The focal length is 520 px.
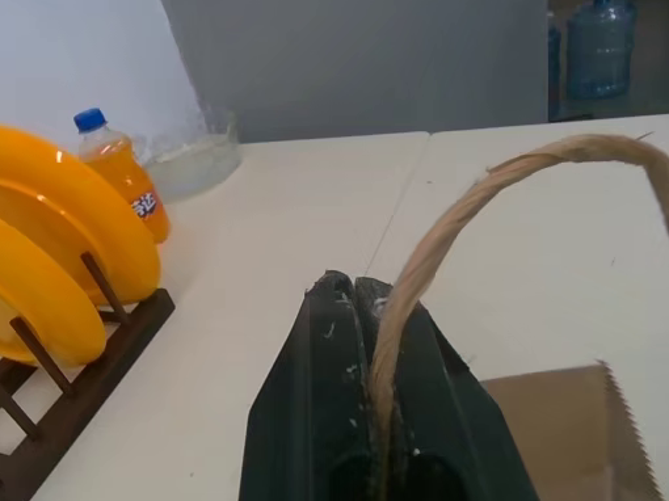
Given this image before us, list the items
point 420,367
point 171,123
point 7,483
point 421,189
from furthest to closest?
point 171,123, point 421,189, point 7,483, point 420,367

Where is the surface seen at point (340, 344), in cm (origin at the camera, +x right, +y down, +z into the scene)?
(0.1, 1.2, 6.8)

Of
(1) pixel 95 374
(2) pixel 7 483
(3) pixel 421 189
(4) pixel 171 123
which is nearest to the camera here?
(2) pixel 7 483

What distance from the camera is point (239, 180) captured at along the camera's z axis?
651 mm

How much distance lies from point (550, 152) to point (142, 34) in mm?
747

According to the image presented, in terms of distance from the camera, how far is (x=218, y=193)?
635mm

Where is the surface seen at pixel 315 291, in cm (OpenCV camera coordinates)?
(-0.3, 0.6, 8.0)

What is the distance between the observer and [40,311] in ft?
1.039

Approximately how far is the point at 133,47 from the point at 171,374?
496mm

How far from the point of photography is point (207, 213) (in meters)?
0.596

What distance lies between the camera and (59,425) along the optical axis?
1.151ft

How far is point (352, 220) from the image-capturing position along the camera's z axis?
508 millimetres

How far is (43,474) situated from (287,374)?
1.163 feet

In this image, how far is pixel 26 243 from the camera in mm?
295

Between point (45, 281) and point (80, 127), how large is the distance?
23.3 centimetres

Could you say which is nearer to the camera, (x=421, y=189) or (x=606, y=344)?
(x=606, y=344)

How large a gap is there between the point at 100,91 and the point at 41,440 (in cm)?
45.9

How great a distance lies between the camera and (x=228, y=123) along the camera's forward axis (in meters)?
0.651

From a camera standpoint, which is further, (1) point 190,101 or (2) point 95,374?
(1) point 190,101

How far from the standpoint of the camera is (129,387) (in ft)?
1.276

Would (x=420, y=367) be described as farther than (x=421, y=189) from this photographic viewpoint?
No

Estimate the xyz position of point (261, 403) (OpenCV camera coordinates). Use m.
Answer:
(-0.009, 0.019, 0.064)
